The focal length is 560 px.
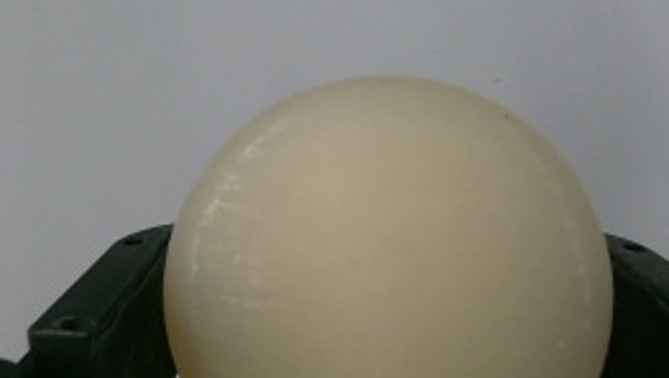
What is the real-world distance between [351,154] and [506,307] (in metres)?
0.028

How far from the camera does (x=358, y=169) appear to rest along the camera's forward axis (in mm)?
73

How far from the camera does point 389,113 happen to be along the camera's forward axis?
0.076m

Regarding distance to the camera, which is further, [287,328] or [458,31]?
[458,31]

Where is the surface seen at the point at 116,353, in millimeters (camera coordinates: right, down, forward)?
(-27, 20, 67)

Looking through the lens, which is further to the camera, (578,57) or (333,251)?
(578,57)

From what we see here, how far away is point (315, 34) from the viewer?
0.181 m

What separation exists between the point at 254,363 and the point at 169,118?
12.0 centimetres

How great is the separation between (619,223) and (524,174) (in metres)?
0.107

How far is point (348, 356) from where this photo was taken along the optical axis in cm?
7.1

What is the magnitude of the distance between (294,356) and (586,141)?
0.435 ft

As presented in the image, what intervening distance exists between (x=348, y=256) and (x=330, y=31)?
125 millimetres

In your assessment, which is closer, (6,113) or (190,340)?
(190,340)

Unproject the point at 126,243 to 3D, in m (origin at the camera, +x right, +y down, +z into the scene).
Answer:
(-0.033, 0.009, 0.088)

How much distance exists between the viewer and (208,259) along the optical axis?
74mm

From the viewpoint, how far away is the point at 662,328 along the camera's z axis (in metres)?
0.072

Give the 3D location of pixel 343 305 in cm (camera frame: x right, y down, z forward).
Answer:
(0.1, 1.5, 7.1)

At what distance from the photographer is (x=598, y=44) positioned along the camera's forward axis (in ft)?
0.583

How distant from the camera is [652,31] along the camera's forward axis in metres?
0.178

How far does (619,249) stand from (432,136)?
3.7cm

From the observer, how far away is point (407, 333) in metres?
0.071
